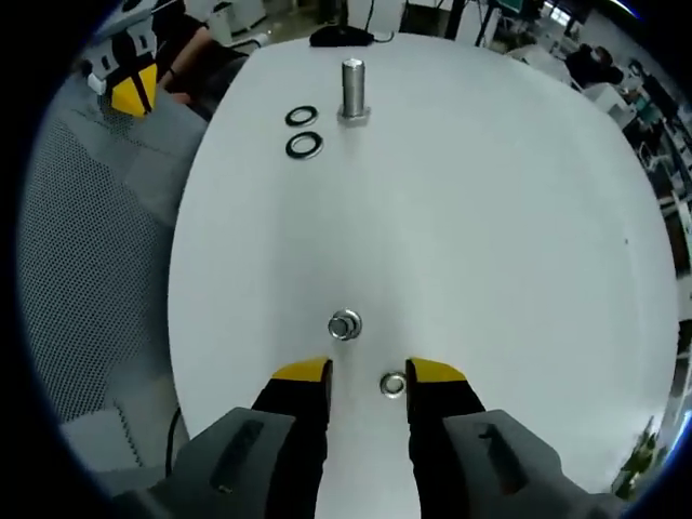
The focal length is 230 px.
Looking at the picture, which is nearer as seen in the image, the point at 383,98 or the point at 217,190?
the point at 217,190

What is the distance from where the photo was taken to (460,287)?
0.158 m

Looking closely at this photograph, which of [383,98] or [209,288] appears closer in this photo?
[209,288]

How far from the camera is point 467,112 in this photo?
0.213 meters

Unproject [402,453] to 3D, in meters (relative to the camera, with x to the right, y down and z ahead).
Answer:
(0.033, 0.145, 0.124)

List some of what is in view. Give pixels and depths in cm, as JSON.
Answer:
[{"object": "small nut", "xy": [394, 384], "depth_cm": 14.0}]

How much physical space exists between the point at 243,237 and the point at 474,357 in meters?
0.202

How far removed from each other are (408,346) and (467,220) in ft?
0.365

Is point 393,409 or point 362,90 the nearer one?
point 393,409

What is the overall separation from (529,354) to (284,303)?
20.3 centimetres

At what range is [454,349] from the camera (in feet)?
0.479

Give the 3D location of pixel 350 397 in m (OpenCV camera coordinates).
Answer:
(-0.005, 0.095, 0.138)

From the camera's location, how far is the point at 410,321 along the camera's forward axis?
0.499ft

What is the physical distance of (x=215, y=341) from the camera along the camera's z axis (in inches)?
5.77

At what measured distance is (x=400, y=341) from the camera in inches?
5.85

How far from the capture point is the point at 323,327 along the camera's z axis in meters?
0.151

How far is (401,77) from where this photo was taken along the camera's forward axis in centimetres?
23.1

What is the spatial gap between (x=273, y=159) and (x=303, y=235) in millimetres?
88
